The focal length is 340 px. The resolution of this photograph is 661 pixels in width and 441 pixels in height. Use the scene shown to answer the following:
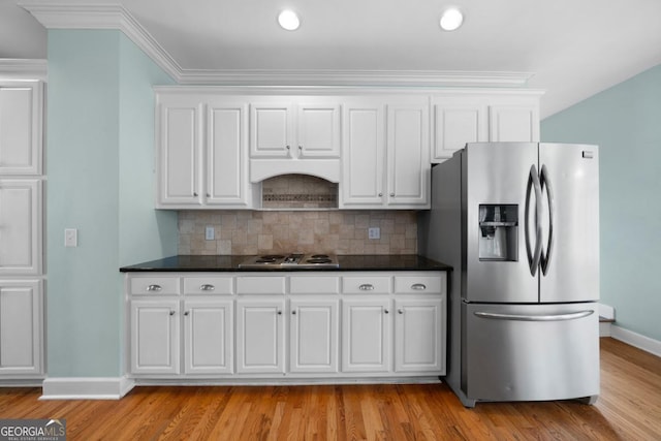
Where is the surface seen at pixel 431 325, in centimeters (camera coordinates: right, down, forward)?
(76, 80, 260)

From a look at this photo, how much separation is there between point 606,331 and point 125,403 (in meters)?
4.65

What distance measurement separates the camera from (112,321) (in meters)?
2.44

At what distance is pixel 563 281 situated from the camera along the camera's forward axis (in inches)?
91.1

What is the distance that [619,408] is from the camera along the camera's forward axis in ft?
7.72

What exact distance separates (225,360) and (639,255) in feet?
13.3

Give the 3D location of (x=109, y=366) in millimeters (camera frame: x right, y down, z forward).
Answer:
(-1570, 1037, 2441)

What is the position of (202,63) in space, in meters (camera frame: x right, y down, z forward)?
(-1.15, -1.42, 3.09)

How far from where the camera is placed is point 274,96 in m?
2.96

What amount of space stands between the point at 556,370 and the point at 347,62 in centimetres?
287

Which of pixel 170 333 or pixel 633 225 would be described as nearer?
pixel 170 333

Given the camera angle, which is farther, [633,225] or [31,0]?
[633,225]

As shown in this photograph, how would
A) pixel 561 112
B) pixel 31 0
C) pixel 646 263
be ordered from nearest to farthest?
pixel 31 0 → pixel 646 263 → pixel 561 112

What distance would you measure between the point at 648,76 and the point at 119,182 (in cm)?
478

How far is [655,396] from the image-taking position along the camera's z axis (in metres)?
2.51

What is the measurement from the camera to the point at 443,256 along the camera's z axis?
274cm

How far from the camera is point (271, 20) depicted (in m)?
2.46

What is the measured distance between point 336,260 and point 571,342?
5.73 feet

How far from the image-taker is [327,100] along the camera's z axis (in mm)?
2973

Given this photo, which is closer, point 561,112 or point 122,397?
point 122,397

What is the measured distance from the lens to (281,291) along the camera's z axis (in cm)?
258

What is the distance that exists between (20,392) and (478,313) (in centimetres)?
335

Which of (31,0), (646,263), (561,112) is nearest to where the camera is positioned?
(31,0)
